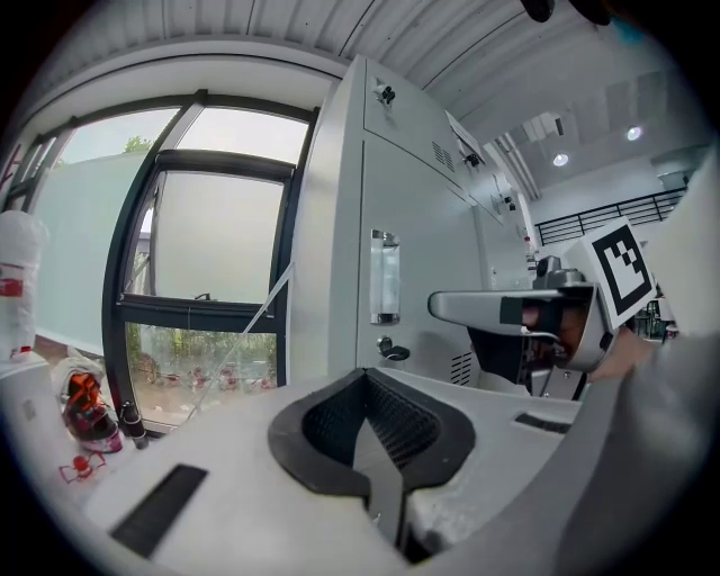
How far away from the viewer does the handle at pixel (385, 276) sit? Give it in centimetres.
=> About 19.1 centimetres.
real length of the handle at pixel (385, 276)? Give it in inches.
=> About 4.2 inches.
